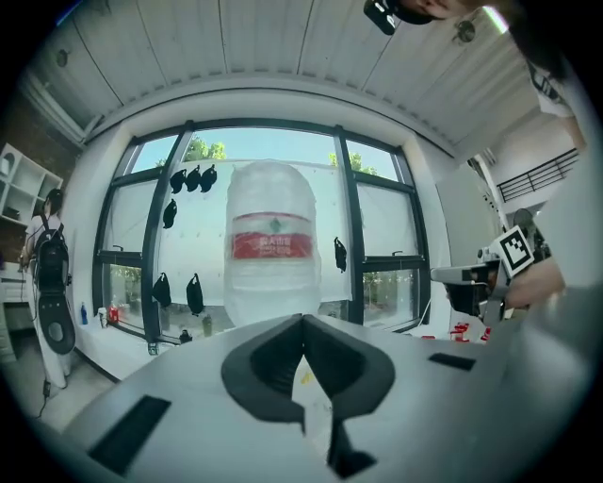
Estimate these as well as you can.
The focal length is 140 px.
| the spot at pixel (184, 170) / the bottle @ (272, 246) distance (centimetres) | 155.8 |
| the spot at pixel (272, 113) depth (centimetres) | 123.6 |
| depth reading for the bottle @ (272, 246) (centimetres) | 29.5 |
